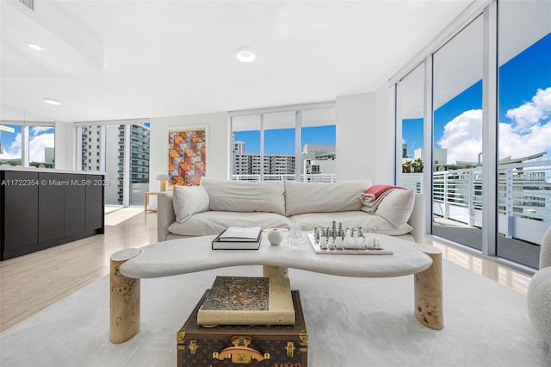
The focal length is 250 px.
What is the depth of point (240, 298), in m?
0.965
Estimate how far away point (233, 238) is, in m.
1.239
